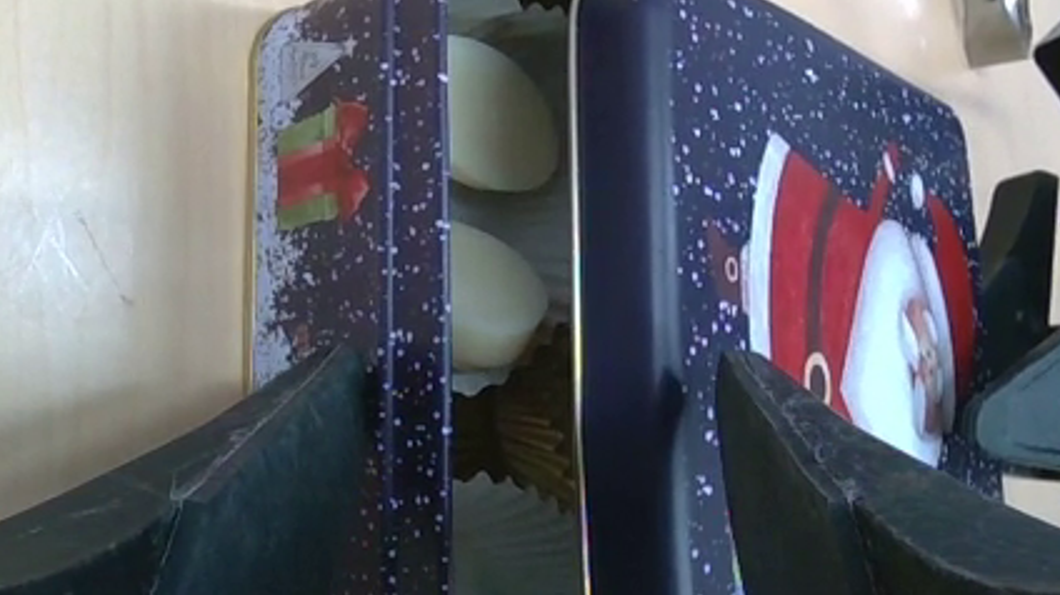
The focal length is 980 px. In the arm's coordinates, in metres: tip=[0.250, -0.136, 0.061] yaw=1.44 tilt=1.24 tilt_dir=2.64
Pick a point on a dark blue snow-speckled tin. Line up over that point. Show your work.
Dark blue snow-speckled tin: pixel (776, 198)
Where the gripper would land: (491, 374)
Gap right in the image ≈ 0.047 m
Gap up in the image ≈ 0.032 m
Image right, in the arm's axes = (cos(yaw), sin(yaw)) = (cos(1.44), sin(1.44)) = (0.130, 0.991)
Image up, in the arm's axes = (-sin(yaw), cos(yaw)) = (-0.991, 0.130)
Move = gap right × image right + gap up × image up = 0.047 × (0.130, 0.991) + 0.032 × (-0.991, 0.130) = (-0.026, 0.051) m
New position = tip + move = (0.250, -0.136) + (-0.026, 0.051) = (0.224, -0.085) m
Length of the move = √((-0.026)² + 0.051²) = 0.057 m
Lined up before the move (within 0.02 m)? 0.057 ≥ 0.02, so no
